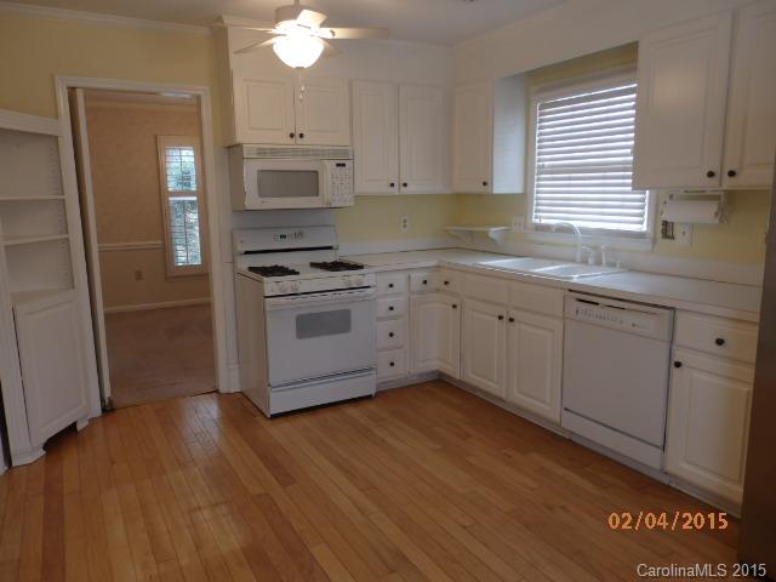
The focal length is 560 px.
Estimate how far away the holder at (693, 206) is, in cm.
284.1
